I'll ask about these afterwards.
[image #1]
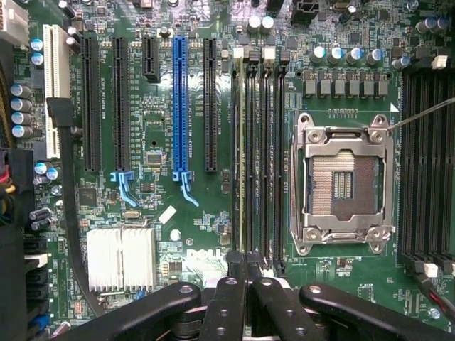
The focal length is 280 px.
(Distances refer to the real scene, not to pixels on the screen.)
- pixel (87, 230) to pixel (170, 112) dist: 10.2 centimeters
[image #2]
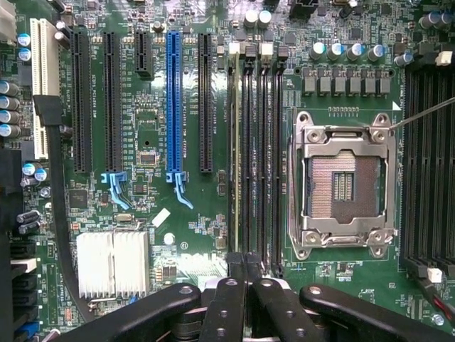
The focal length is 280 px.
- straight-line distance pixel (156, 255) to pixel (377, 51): 20.2 centimeters
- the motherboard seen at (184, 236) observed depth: 19.2 centimeters
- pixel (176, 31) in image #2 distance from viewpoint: 18.6 centimeters
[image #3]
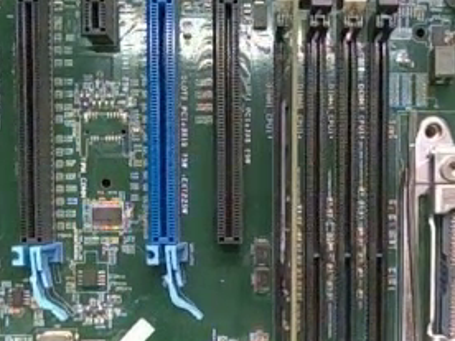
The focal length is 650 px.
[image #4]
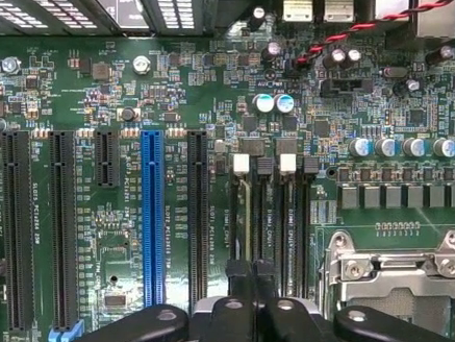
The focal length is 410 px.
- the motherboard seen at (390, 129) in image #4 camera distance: 19.3 centimeters
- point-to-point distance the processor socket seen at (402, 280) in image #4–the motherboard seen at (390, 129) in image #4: 7.2 centimeters
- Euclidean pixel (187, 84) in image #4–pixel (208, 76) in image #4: 1.1 centimeters
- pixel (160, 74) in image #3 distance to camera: 21.0 centimeters
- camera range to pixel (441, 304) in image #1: 18.0 centimeters
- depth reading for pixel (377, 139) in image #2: 18.8 centimeters
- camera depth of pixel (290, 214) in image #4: 19.2 centimeters
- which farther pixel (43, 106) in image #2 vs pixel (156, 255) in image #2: Pixel (156, 255) in image #2
